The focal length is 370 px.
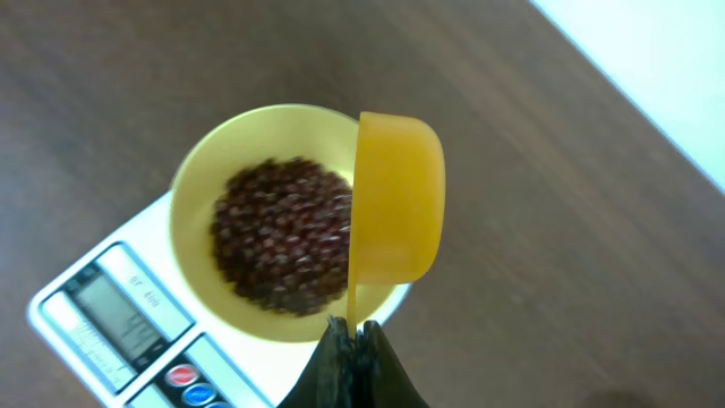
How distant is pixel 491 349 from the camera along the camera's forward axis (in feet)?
0.889

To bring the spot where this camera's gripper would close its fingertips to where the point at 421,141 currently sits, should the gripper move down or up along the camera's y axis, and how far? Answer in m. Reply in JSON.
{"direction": "up", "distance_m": 0.055}

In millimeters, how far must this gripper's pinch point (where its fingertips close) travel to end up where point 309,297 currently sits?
117

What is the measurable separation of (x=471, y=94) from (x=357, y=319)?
0.241 metres

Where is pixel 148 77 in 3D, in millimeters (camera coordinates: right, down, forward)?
(-155, -93, 269)

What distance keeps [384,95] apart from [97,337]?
0.849ft

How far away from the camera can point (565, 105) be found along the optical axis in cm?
35.3

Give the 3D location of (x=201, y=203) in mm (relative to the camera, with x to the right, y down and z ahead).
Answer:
(-82, 0, 191)

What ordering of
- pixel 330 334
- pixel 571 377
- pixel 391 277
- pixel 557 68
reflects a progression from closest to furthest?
pixel 330 334 < pixel 391 277 < pixel 571 377 < pixel 557 68

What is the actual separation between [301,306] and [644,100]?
1.269ft

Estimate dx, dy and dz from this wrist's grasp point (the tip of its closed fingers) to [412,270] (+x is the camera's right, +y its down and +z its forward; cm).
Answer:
(1.7, -1.4, 2.2)

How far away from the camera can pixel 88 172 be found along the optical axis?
0.796 feet

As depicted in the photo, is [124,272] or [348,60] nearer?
[124,272]

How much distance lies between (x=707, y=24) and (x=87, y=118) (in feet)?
1.567

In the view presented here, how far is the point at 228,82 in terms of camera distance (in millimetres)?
282

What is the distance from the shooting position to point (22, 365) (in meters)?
0.208

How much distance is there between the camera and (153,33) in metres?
0.280

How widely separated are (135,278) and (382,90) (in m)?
0.227

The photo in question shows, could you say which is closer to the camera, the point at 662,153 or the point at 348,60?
the point at 348,60

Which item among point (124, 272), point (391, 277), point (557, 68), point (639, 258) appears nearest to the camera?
point (391, 277)

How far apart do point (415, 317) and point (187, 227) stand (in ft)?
0.547

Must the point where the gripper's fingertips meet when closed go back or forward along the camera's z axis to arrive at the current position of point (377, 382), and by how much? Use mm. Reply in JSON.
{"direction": "back", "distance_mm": 33}

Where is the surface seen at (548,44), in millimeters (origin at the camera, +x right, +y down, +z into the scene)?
(192, -161, 370)

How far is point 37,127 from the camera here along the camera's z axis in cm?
24.3

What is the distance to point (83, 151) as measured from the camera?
0.245 meters

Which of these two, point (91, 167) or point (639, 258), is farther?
point (639, 258)

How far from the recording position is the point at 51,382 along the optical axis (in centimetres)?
20.9
